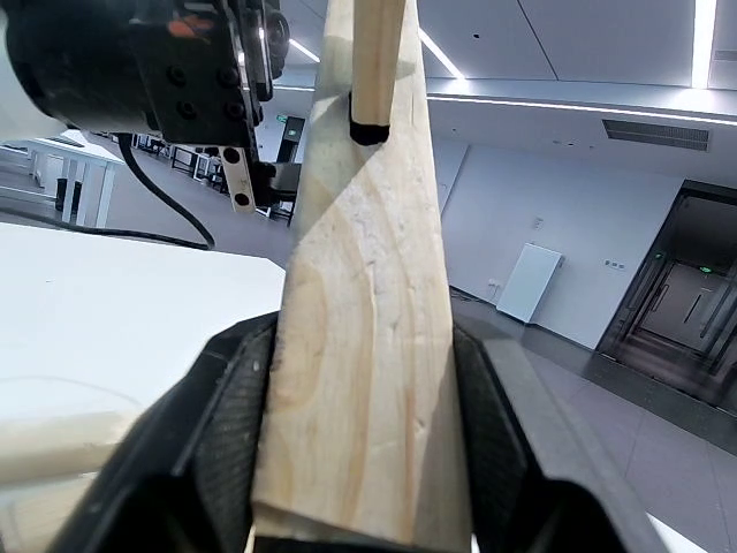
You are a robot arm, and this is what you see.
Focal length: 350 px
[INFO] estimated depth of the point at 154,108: 13 cm.
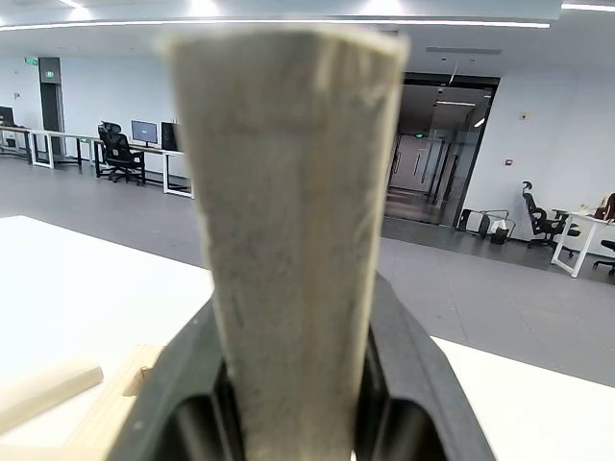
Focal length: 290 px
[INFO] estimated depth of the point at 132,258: 54 cm.
